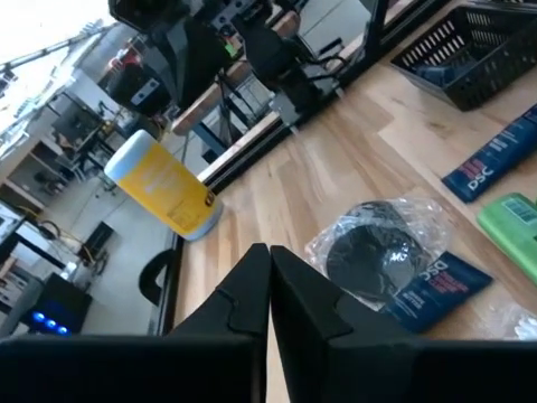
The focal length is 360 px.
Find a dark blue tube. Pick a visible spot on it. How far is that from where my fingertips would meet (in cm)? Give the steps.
Where the fingertips would meet: pixel (268, 268), depth ≈ 11.0 cm
Dark blue tube: pixel (535, 128), depth ≈ 31.2 cm
Forward = object depth - fingertip depth = 31.2 - 11.0 = 20.2 cm
Right of the fingertips ≈ 25.1 cm
Down from the fingertips ≈ -8.6 cm
Distance = √(forward² + right² + down²) = √(20.2² + 25.1² + (-8.6)²) = 33.3 cm
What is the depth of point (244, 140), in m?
0.867
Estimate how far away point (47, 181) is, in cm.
537.9
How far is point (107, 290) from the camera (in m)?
3.704
